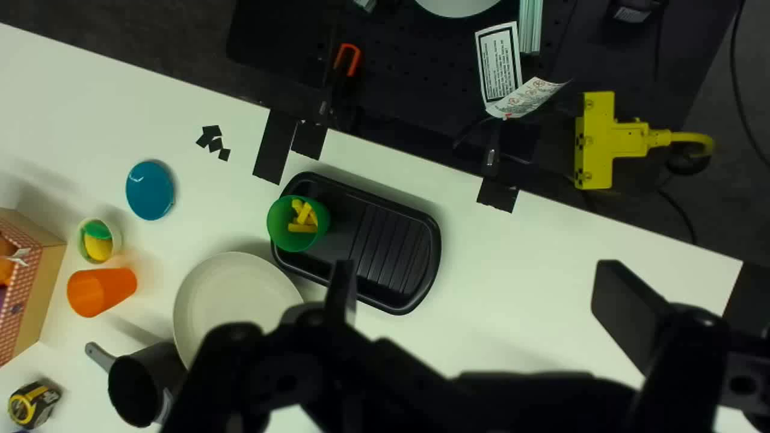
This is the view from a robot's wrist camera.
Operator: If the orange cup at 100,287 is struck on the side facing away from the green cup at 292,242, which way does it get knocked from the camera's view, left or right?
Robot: right
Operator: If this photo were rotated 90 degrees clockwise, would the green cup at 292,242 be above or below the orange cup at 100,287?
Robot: below
